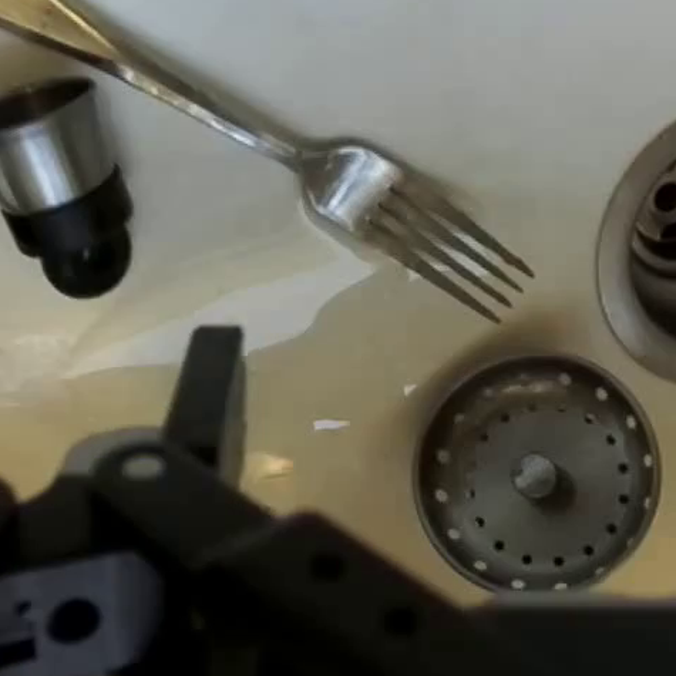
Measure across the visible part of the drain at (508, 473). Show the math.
True size: about 7.9 cm
Edge pixels: (416, 473), (658, 473)
Size in pixels = 658 - 416 = 242 px
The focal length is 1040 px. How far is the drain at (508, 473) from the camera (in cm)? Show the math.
Depth = focal length * true size / size in pixels = 1040 * 7.9 / 242 = 34.0 cm
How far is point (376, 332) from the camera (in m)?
0.351
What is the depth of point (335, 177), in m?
0.326
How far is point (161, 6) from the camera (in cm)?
30.2
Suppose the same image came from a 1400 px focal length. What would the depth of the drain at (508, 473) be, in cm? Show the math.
Depth = focal length * true size / size in pixels = 1400 * 7.9 / 242 = 45.7 cm
